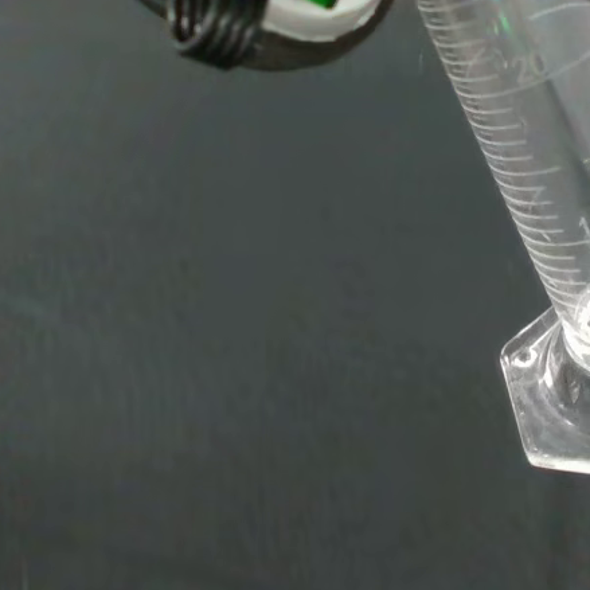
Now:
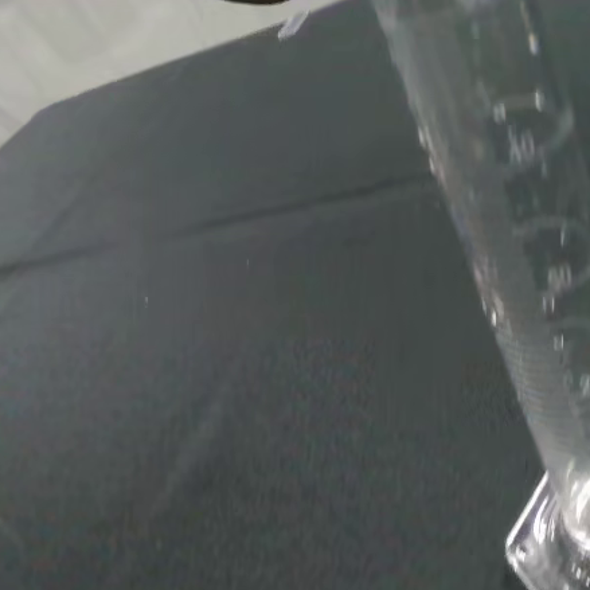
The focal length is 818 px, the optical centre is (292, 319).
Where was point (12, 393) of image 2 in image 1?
out of view
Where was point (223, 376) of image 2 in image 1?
[166, 150]
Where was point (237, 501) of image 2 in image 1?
[181, 241]
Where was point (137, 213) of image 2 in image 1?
out of view
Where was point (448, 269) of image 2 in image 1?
[369, 112]
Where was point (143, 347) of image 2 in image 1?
[82, 110]
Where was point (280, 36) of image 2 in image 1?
out of view
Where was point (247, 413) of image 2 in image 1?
[190, 181]
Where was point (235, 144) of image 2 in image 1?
out of view
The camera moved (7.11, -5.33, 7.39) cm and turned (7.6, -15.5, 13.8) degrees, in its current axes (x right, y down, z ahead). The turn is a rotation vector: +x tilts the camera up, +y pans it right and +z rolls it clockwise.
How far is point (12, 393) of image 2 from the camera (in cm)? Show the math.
Same point in image 1: out of view, so can't triangulate
Depth ≈ 44.9 cm
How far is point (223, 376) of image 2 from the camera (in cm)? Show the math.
Same point in image 1: (166, 150)
Lens distortion: small
Corrected for the turn = (166, 150) rotated by (-7.6, 15.5, -13.8) degrees = (364, 269)
Parallax in x = 364 - 223 = 141 px
Pixels from centre = 364 - 292 = 72 px
Depth = (focal length * move right - pixels from centre * move ahead) / parallax = (818 * 7.11 - 72 * 7.39) / 141 = (5815.98 - 532.08) / 141 = 5283.9 / 141 = 37.5 cm
